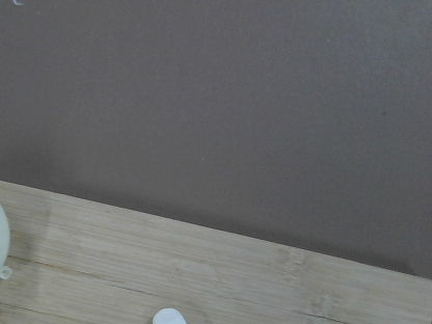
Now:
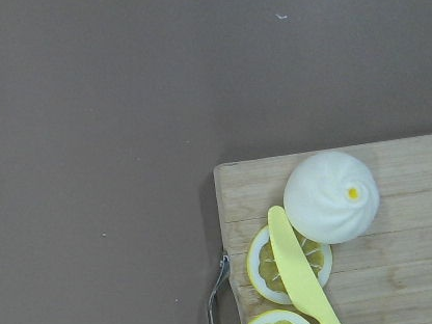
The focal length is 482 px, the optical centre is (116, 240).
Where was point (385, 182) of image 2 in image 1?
[49, 246]
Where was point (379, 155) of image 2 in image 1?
[53, 210]
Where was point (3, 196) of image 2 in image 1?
out of view
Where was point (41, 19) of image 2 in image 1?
out of view
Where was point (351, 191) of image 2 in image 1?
out of view
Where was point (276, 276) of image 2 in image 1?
out of view
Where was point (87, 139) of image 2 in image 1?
out of view
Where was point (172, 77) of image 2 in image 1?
out of view
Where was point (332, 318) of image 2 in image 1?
out of view
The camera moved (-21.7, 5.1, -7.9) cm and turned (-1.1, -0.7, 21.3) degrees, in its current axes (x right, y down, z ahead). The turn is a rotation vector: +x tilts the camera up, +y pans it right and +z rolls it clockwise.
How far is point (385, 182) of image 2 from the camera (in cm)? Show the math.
In image 1: (49, 246)
Lens distortion: small
Corrected for the turn = (49, 246) rotated by (1.1, 0.7, -21.3) degrees = (60, 260)
Disparity in x = 60 - 385 = -325 px
Pixels from centre = 60 - 116 = -56 px
Depth = (focal length * move right - pixels from centre * move ahead) / disparity = (482 * (-21.7) - (-56) * (-7.9)) / (-325) = (-10459.4 - 442.4) / (-325) = -10901.8 / (-325) = 33.5 cm
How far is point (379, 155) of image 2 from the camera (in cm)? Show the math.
In image 1: (53, 210)
Lens distortion: small
Corrected for the turn = (53, 210) rotated by (1.1, 0.7, -21.3) degrees = (51, 225)
Disparity in x = 51 - 379 = -328 px
Pixels from centre = 51 - 116 = -65 px
Depth = (focal length * move right - pixels from centre * move ahead) / disparity = (482 * (-21.7) - (-65) * (-7.9)) / (-328) = (-10459.4 - 513.5) / (-328) = -10972.9 / (-328) = 33.5 cm
